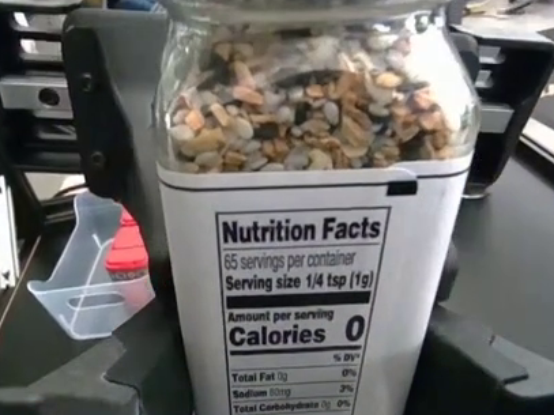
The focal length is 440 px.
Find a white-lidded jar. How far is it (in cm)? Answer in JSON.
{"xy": [316, 104], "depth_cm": 5.7}
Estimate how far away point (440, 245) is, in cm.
6.8
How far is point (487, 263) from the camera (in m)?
0.476
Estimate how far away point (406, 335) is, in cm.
7.5
